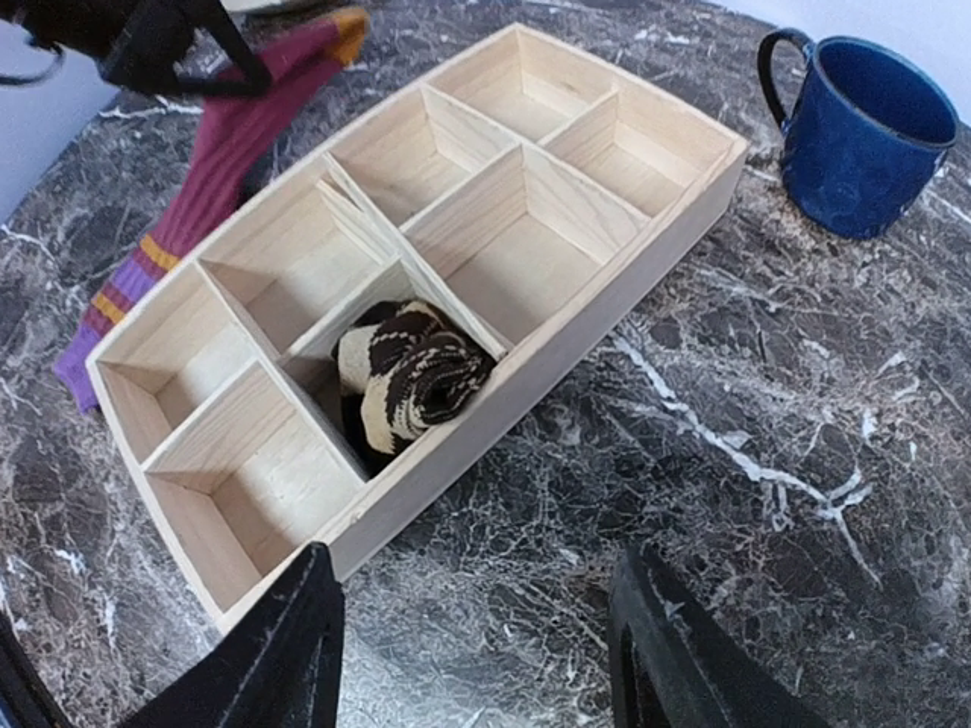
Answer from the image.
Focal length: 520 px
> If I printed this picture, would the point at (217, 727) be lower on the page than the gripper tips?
Yes.
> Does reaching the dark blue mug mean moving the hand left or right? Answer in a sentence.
Relative to the end effector, the dark blue mug falls on the right.
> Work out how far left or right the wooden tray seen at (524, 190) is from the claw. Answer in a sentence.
Laterally, the wooden tray lies away from the gripper tips by 0.023 m right.
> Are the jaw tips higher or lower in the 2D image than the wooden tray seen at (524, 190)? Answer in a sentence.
In the 2D image, the jaw tips appear lower than the wooden tray seen at (524, 190).
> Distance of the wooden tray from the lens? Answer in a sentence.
In camera coordinates, the wooden tray has a depth of 0.253 m.
